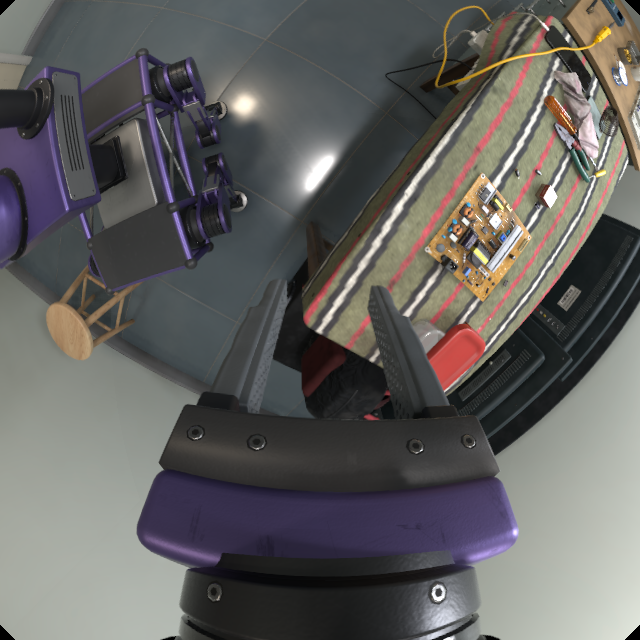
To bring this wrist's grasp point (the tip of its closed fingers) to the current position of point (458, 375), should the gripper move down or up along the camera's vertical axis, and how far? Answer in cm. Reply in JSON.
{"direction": "down", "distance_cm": 12.1}

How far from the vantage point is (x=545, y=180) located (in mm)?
323

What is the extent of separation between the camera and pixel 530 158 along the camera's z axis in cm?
30.4

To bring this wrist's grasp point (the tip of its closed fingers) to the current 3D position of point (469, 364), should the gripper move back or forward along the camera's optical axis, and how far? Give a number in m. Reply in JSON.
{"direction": "forward", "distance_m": 0.268}

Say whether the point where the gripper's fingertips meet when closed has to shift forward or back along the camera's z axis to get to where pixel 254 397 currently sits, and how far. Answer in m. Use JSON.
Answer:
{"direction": "back", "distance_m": 0.083}

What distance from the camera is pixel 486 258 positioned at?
1.272 feet

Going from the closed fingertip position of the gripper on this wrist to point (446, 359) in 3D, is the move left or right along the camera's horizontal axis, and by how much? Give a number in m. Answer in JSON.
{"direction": "right", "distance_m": 0.216}

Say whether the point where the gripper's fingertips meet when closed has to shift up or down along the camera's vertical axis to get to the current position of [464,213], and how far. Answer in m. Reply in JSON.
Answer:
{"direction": "up", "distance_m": 0.151}

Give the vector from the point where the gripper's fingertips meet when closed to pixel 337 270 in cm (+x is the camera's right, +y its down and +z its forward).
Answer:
(2.2, -6.2, 24.6)

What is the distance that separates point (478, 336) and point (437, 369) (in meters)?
0.09

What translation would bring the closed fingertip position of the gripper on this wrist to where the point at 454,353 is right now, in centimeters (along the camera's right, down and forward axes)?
(22.9, 7.5, 25.5)

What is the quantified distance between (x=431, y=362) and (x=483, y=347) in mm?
107

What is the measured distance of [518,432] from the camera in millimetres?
723

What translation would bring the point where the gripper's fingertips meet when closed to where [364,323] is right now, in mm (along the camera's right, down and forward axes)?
(73, 22, 297)

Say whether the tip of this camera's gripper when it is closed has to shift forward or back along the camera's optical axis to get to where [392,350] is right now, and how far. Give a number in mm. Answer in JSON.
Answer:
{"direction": "back", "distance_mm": 58}

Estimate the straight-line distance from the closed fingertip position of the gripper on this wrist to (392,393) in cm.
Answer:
8.3

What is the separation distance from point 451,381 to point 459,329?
0.391 feet

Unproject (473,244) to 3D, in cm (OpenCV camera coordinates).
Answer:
(26.0, -12.8, 38.8)

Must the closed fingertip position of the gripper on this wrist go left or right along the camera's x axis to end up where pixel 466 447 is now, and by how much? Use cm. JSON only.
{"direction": "right", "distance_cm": 3.1}

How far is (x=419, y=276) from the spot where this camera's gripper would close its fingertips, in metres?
0.31
